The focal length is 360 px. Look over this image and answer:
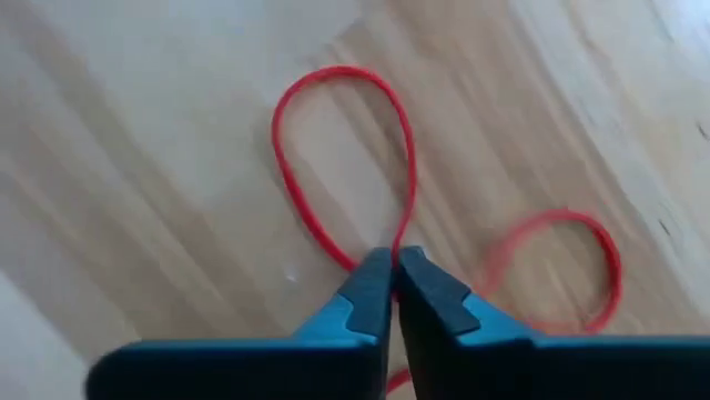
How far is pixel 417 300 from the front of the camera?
0.256 ft

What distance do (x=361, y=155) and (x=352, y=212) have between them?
0.016m

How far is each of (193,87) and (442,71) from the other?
6.8 centimetres

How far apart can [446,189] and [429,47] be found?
0.131 ft

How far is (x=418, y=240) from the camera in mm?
106

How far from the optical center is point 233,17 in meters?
0.095

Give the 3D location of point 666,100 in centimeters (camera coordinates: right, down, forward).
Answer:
(9.1, -3.0, 10.7)

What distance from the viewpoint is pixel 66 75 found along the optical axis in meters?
0.093

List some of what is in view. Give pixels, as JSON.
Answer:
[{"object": "red rubber band", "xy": [344, 157]}]

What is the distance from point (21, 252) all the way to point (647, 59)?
0.185m

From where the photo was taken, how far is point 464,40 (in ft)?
0.330

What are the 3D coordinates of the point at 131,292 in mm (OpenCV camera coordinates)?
(-64, 26, 100)

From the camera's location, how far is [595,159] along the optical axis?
0.352 feet

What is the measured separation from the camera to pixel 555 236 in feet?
0.357

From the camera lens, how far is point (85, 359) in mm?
101
